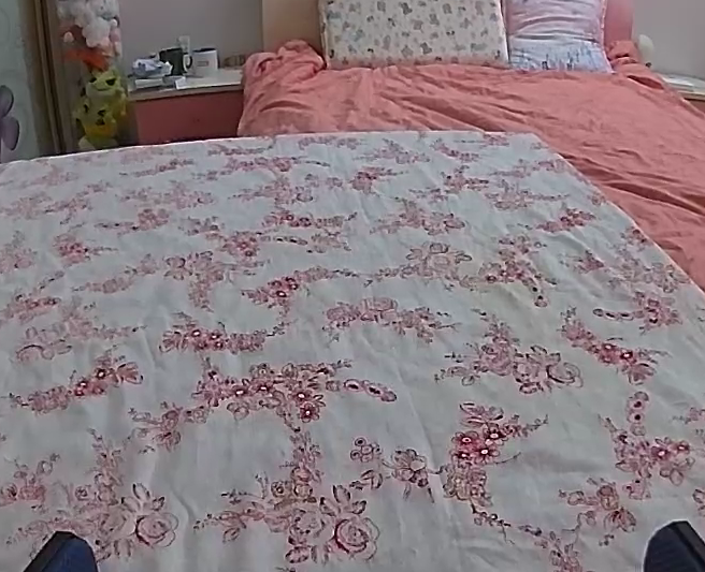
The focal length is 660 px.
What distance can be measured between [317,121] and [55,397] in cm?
144.3

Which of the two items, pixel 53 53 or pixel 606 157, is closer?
pixel 606 157

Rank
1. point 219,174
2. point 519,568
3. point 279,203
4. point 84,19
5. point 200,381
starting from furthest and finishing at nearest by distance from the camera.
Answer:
1. point 84,19
2. point 219,174
3. point 279,203
4. point 200,381
5. point 519,568

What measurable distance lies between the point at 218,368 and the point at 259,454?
6.7cm

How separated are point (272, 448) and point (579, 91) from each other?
2.085 meters

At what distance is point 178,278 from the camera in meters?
0.406

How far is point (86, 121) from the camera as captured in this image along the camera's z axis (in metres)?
2.380

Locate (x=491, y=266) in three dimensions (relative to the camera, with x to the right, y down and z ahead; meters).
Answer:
(0.089, -0.013, 0.419)

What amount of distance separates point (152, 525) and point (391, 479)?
9.7 cm

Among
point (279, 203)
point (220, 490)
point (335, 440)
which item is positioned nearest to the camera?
point (220, 490)

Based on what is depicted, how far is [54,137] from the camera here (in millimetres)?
2523

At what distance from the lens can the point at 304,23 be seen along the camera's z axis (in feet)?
7.850

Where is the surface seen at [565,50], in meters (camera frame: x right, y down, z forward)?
(0.800, -0.911, 2.332)

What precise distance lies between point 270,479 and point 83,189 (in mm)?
401

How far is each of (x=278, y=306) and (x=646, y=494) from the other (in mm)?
221

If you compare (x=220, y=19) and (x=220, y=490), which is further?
(x=220, y=19)

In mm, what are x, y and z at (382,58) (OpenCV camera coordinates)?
(100, -810, 2260)

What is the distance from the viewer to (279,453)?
0.270 meters

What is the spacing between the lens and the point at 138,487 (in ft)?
0.825

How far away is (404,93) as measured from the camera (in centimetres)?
193.7

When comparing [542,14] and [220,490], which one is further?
[542,14]

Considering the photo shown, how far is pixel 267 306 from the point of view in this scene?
375 millimetres

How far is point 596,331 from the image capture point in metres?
0.354
